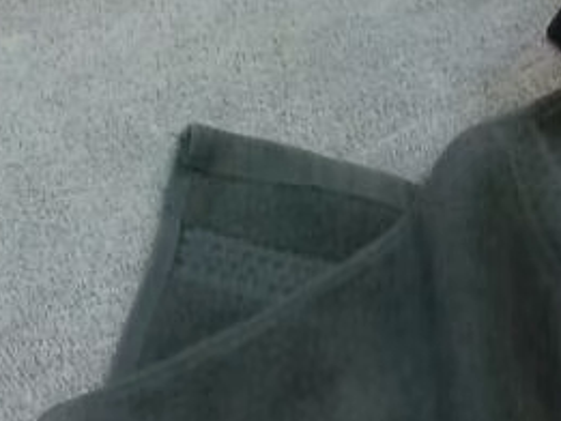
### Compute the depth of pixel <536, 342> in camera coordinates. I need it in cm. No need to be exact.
47 centimeters

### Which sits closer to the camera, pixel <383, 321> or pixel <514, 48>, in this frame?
Pixel <383, 321>

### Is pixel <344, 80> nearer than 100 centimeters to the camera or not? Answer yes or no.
Yes

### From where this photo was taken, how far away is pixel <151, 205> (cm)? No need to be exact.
50 centimeters

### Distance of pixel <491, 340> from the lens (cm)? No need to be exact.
46 centimeters

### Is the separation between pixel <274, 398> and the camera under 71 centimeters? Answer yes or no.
Yes

